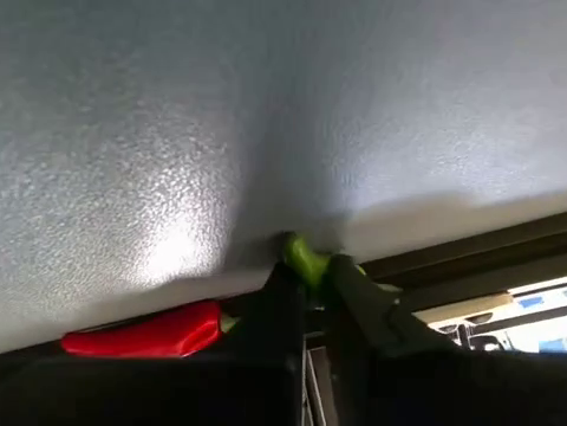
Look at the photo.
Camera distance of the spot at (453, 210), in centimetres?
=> 9.3 centimetres
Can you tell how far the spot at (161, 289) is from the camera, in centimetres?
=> 10.1 centimetres
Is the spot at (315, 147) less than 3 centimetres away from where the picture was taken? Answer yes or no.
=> no
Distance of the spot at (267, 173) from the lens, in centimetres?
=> 5.7 centimetres
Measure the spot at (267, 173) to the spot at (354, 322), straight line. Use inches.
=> 1.3 inches
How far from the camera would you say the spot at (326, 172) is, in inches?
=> 2.4 inches
